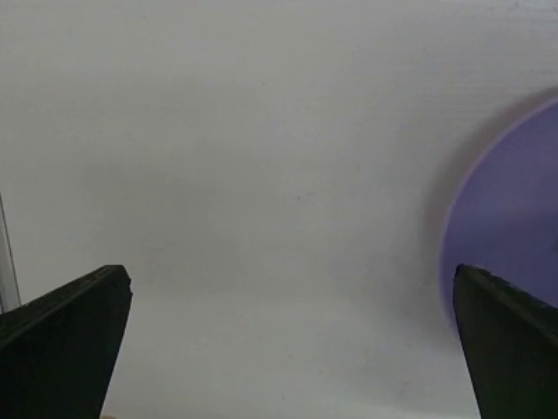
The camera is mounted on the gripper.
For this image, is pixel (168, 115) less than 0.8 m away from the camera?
Yes
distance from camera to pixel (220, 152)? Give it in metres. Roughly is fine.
Roughly 0.33 m from the viewpoint.
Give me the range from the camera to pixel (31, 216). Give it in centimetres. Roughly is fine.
Roughly 37 cm.
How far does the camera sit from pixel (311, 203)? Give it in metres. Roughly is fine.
I'd estimate 0.33 m.
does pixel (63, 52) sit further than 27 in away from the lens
No
